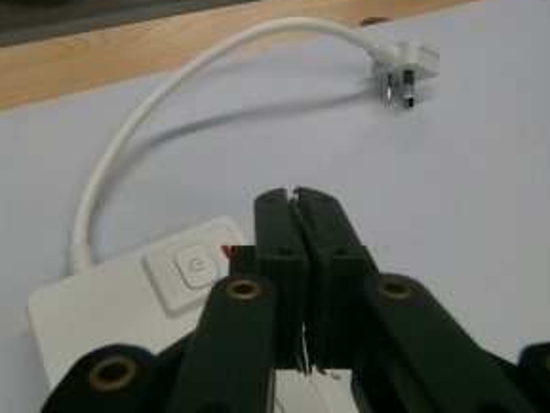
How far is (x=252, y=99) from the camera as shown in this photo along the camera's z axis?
0.27 metres

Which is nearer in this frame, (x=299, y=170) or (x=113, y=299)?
(x=113, y=299)

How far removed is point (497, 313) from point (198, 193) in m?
0.15

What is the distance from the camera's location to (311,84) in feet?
0.93

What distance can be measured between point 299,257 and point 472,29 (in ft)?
1.21

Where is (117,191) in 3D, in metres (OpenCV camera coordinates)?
(-0.081, -0.008, 0.207)

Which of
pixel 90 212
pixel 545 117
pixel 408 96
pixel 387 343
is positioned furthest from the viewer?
pixel 545 117

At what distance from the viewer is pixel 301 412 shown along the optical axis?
13.6cm

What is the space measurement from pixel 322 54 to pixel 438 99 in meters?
0.09

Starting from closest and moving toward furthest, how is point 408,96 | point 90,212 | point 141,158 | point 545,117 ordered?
point 90,212 → point 141,158 → point 408,96 → point 545,117

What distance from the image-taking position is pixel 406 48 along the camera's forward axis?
0.851 ft

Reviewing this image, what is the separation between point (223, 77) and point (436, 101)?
149 mm

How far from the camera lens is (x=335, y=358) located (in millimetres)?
82

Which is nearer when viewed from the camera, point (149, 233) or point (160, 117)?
point (149, 233)

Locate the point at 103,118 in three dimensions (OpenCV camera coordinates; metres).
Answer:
(-0.101, -0.051, 0.235)

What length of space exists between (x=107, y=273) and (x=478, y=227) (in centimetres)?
19.0

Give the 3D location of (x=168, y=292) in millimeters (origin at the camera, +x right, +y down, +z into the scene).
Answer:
(-40, 32, 151)

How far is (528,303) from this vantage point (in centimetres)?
20.6

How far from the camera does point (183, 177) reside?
0.717 ft

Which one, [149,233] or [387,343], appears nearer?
[387,343]

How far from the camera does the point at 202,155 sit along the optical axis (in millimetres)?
231

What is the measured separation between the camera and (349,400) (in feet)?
0.46
